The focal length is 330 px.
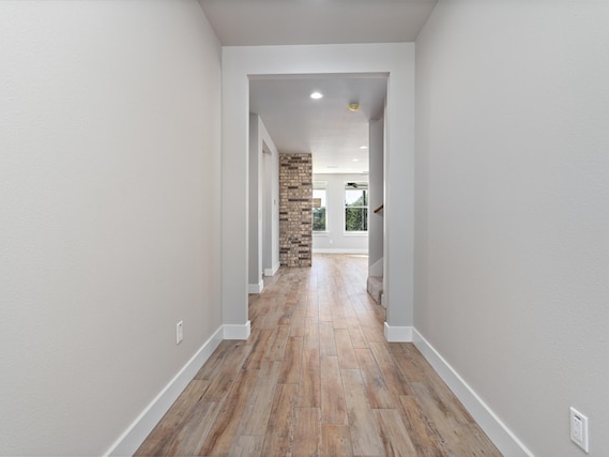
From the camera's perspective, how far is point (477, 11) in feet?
5.30

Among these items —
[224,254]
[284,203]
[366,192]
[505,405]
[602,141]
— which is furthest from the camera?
[366,192]

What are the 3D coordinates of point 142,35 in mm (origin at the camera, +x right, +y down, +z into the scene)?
(-722, -861, 1456)

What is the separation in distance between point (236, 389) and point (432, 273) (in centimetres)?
145

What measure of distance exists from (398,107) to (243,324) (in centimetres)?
218

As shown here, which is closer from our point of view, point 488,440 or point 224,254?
point 488,440

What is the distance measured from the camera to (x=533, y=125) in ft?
3.93

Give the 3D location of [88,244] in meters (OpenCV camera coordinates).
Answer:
(-0.73, 0.05, 1.10)

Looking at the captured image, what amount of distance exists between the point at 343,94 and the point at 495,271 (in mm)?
2942

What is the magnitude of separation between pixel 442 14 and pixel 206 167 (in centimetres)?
183

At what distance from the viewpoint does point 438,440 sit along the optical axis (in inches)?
57.6

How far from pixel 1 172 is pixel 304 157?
666 centimetres

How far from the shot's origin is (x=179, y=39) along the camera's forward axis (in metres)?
1.86

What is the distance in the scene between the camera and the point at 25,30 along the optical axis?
0.87m

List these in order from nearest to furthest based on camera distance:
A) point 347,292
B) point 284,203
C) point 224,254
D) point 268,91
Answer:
1. point 224,254
2. point 268,91
3. point 347,292
4. point 284,203

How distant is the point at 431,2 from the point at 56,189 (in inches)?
93.8

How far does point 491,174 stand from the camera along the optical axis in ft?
4.87

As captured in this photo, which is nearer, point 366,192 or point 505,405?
point 505,405

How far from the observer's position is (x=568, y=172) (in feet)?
3.37

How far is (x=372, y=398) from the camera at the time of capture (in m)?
1.81

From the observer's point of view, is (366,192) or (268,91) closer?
(268,91)

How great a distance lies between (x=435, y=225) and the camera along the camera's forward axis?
219cm

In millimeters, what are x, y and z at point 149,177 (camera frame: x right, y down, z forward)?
(-716, -237, 1504)
